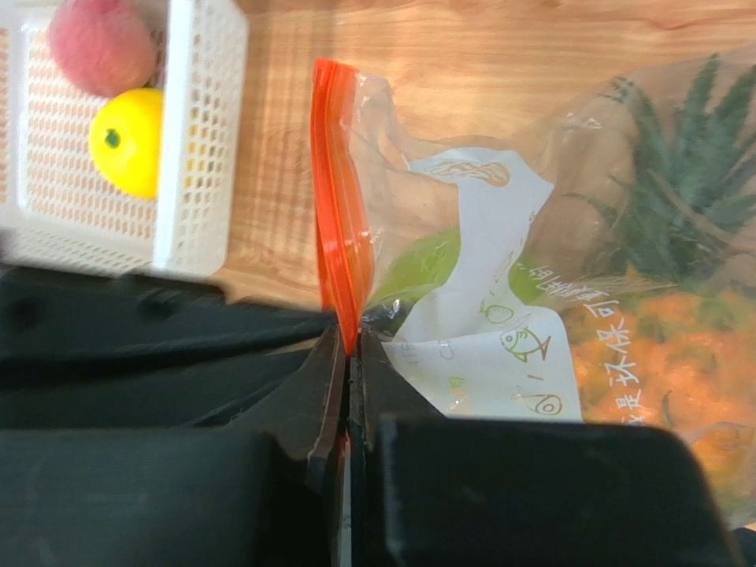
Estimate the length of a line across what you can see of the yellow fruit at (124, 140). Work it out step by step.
Actual size ≈ 6.6 cm
Endpoints: (121, 189), (128, 90)
Size in pixels = √((128 − 121)² + (189 − 90)²) = 99 px
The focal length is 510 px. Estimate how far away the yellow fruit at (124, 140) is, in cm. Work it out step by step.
Depth = focal length × actual size / size in pixels = 510 × 6.6 / 99 = 34.0 cm
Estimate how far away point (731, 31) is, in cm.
24.6
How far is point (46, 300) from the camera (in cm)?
12.6
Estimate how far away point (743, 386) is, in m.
0.24
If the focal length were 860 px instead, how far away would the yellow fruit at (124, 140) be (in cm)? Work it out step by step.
Depth = focal length × actual size / size in pixels = 860 × 6.6 / 99 = 57.3 cm
